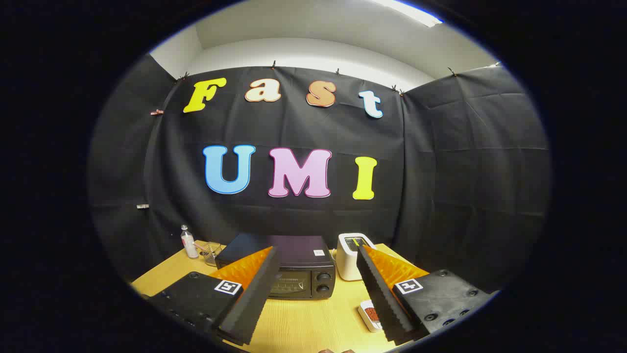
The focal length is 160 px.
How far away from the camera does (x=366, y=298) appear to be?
1.208ft

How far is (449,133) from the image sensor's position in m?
0.76

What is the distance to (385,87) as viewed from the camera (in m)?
1.07

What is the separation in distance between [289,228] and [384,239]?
0.69 metres

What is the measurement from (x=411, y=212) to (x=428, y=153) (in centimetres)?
49.9

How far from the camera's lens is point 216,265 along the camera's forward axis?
1.022ft

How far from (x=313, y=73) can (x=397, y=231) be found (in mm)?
1508

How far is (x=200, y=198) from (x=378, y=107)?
1.42 metres

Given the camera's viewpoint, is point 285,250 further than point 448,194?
No

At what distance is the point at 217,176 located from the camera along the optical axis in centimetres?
79.2

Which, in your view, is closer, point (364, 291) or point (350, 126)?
point (364, 291)

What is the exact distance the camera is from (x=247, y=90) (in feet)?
2.70

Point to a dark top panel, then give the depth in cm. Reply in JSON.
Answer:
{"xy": [353, 242], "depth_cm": 57.8}

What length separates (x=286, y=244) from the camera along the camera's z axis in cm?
47.0

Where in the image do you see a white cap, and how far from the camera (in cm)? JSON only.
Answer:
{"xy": [184, 227], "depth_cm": 48.9}

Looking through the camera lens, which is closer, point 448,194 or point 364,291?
point 364,291

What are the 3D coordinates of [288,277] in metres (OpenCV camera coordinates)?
(-0.076, 0.280, 0.341)

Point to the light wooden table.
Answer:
(294,324)

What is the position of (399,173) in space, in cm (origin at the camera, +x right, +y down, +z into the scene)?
(60.8, -7.9, 108.5)

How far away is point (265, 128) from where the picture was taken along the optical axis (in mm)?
863
